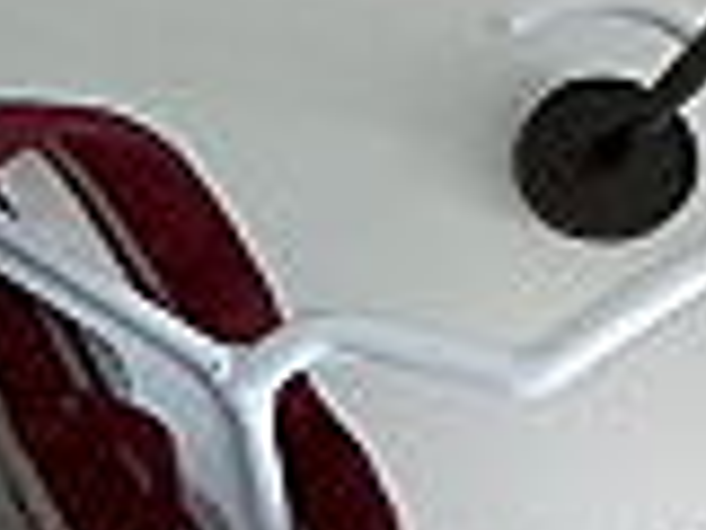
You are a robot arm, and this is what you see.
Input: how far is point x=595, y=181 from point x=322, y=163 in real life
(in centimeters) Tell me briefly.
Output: The distance is about 7.8 cm.
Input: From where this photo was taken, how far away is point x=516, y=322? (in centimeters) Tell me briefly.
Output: The depth is 23.0 cm.
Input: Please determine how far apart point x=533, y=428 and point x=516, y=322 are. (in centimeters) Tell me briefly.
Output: They're about 2.9 cm apart.
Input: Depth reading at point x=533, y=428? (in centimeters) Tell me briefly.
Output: 22.5 cm, roughly.
